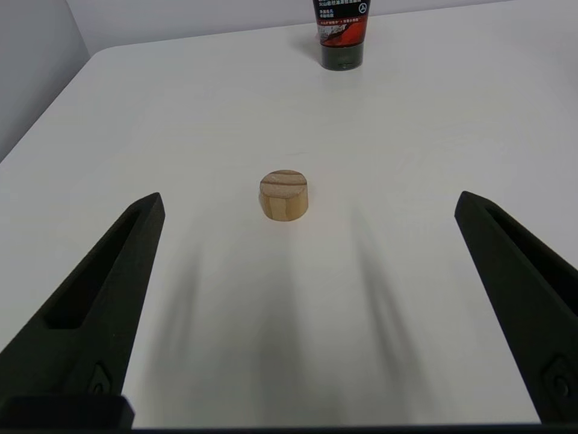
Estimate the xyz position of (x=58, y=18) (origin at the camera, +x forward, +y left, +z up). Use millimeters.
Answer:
(514, 307, 264)

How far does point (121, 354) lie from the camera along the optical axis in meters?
0.085

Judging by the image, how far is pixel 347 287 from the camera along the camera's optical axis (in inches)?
8.63

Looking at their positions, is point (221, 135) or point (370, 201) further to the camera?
point (221, 135)

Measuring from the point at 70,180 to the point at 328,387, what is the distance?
0.273 metres

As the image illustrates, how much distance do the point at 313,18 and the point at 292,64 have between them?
6.22 inches

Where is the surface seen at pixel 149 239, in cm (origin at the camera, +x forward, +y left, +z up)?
(10.6, 3.9, -0.6)

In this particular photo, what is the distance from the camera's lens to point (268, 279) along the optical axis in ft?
0.751

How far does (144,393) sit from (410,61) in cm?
42.4

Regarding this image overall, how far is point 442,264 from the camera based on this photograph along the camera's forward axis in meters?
0.226

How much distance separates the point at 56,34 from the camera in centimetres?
50.6

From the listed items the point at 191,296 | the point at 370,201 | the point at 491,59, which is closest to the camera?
the point at 191,296

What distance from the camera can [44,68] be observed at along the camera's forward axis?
0.466 m

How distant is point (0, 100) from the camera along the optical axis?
15.01 inches

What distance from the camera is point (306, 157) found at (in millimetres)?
319

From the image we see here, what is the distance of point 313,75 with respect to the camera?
437 millimetres

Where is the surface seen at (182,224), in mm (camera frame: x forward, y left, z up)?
(271, 74, -5)

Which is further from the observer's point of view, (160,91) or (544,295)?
(160,91)

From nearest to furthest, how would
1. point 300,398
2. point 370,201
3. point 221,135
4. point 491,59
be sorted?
1. point 300,398
2. point 370,201
3. point 221,135
4. point 491,59

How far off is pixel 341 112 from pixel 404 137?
0.232 ft

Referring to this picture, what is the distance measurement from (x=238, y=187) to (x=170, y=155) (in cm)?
8.4

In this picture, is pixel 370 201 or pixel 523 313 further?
pixel 370 201

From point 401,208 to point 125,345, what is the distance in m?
0.212
